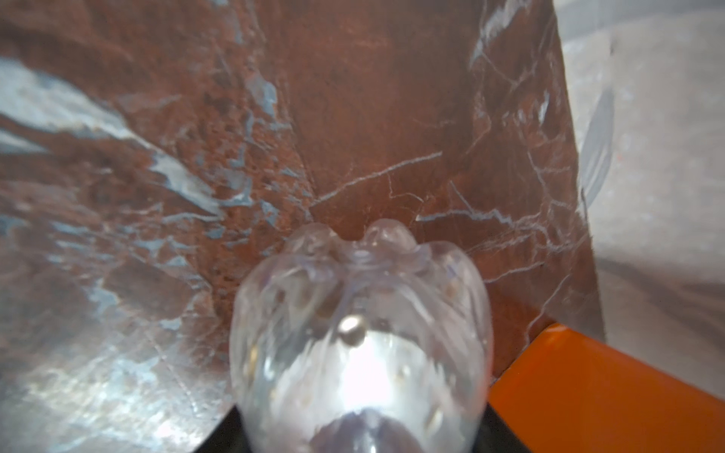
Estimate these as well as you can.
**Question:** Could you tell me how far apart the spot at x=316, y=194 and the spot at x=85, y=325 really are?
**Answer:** 2.8 inches.

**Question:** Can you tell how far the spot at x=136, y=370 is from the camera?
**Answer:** 3.0 inches.

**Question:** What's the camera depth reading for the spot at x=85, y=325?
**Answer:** 2.7 inches.

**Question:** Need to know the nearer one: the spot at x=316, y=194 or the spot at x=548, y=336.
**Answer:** The spot at x=316, y=194.

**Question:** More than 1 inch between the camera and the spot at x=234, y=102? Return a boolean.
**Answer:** True

